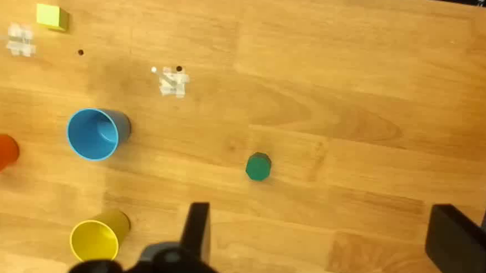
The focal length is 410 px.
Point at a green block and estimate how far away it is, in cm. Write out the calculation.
Position in the image: (258, 167)
Edge pixels: (256, 181), (260, 152)
Size in pixels = sqrt((260 - 256)**2 + (181 - 152)**2) = 29 px
Physical size ~ 4.6 cm
Distance = focal length * physical size / size in pixels = 410 * 4.6 / 29 = 65.0 cm
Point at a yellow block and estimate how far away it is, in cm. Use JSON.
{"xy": [51, 17], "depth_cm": 60.9}
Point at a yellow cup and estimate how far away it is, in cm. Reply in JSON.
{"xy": [100, 238], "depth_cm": 70.8}
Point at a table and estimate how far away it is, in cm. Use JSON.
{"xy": [384, 118], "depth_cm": 63.8}
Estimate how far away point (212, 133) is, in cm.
66.4
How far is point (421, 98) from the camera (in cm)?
62.7
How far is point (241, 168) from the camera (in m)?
0.674
